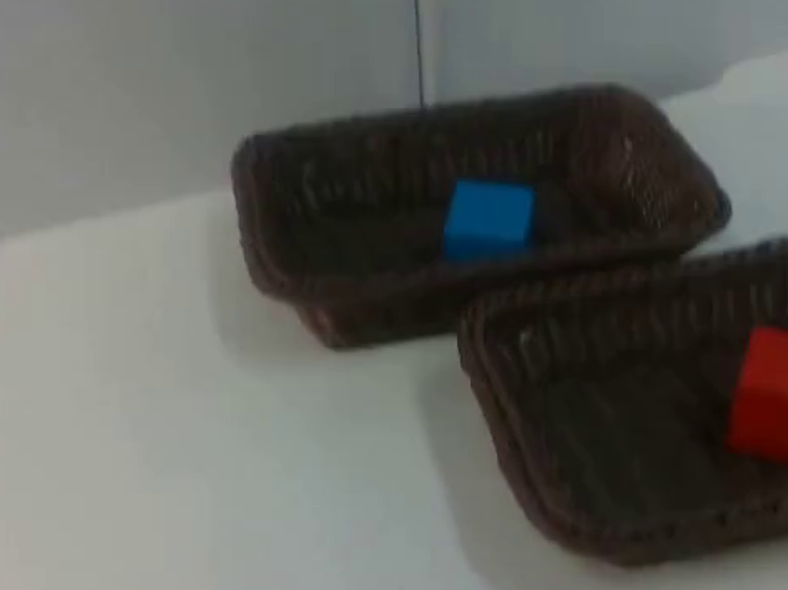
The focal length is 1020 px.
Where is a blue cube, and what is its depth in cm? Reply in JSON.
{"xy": [487, 225], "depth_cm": 61.0}
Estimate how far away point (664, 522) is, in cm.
44.6
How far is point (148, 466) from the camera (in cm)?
56.4
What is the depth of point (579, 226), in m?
0.692
